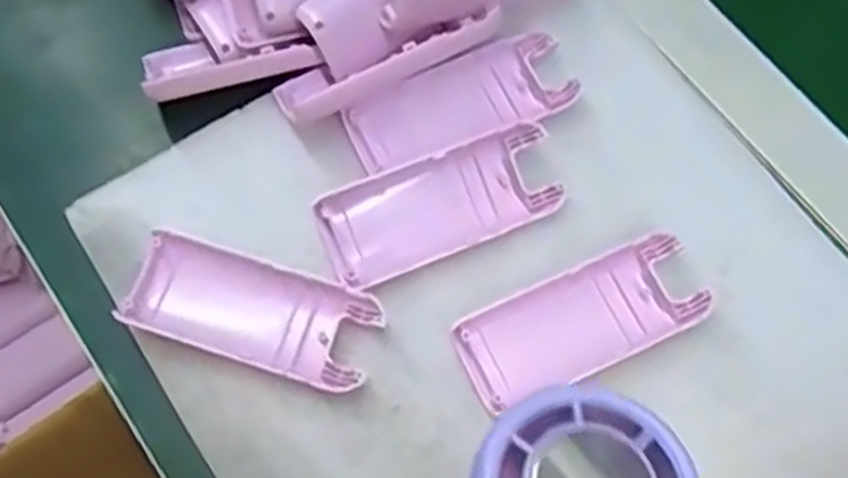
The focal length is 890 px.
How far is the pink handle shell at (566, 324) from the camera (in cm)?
37.2
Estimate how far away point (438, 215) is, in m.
0.37
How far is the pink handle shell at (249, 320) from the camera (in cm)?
37.1
